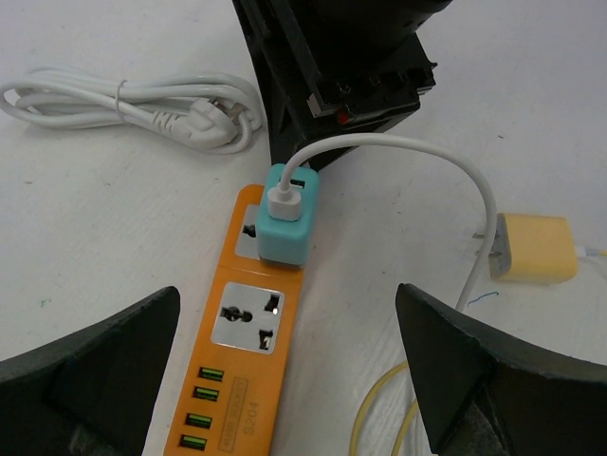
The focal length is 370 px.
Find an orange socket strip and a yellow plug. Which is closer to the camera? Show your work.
Orange socket strip: pixel (224, 417), depth ≈ 17.9 cm
Yellow plug: pixel (534, 246), depth ≈ 22.9 cm
Depths: 17.9 < 22.9
Answer: orange socket strip
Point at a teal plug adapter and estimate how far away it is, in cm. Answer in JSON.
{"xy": [283, 239], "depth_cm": 18.1}
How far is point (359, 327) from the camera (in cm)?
22.9
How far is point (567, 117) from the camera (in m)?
0.31
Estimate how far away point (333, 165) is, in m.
0.27
